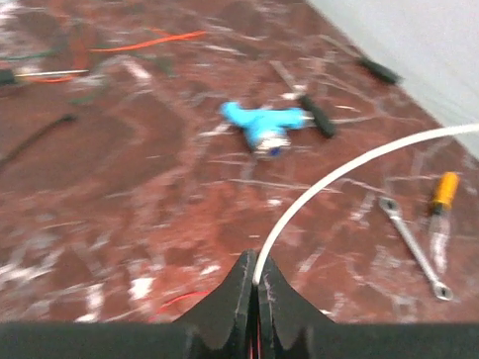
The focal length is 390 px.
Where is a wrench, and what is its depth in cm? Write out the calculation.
Position in the image: (388, 204)
Edge pixels: (383, 197), (447, 300)
Size in pixels = sqrt((447 - 383)**2 + (300 - 197)**2) = 121 px
True size ~ 14.2 cm
Distance from the camera = focal length * true size / size in pixels = 390 * 14.2 / 121 = 45.8 cm
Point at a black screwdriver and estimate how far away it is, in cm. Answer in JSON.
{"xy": [325, 125], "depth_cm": 50.7}
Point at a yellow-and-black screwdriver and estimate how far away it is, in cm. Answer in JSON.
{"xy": [445, 193], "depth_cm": 51.5}
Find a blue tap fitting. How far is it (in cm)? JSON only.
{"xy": [265, 127], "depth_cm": 44.4}
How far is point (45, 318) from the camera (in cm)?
30.6
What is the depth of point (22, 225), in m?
0.335
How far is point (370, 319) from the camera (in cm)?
40.2
